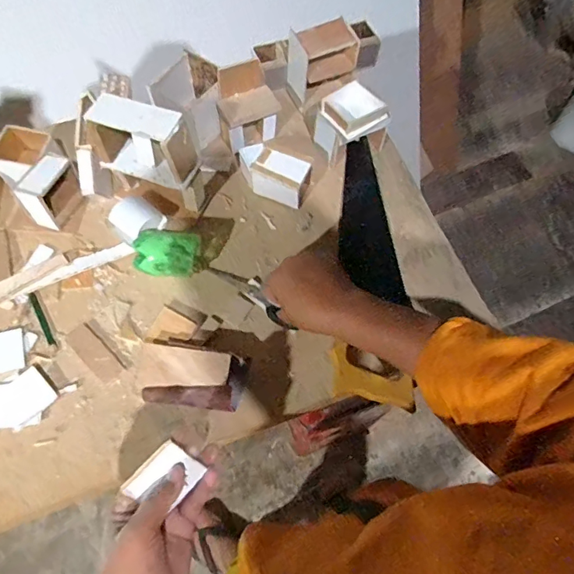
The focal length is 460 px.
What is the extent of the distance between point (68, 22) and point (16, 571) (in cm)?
134.2

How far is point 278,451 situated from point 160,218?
88.8 cm

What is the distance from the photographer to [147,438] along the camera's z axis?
523 millimetres

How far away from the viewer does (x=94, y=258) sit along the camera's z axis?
24.21 inches

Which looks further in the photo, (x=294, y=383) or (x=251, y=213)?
(x=251, y=213)

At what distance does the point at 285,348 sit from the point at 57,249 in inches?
13.08

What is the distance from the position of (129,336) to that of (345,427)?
900 millimetres

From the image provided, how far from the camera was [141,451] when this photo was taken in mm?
519

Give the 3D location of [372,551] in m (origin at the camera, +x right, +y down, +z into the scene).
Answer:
(0.062, 0.191, 0.336)

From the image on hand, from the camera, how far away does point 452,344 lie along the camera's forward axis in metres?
0.417

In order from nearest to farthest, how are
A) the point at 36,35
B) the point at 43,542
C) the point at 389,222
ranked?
the point at 389,222 → the point at 36,35 → the point at 43,542

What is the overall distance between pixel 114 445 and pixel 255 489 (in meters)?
0.855

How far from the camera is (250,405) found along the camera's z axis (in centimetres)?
53.8

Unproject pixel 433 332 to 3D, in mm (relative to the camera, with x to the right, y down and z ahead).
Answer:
(135, 42, 427)

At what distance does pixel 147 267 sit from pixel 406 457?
103.4cm

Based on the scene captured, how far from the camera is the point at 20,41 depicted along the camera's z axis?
0.971 metres

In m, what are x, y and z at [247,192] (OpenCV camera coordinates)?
(-0.057, -0.135, 0.667)

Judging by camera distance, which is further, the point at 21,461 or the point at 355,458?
the point at 355,458

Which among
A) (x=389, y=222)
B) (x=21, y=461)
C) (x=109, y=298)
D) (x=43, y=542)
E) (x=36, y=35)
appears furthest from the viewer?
(x=43, y=542)

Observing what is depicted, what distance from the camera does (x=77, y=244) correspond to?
0.623 metres

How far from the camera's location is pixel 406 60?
128.3 cm

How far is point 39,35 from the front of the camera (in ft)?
3.222
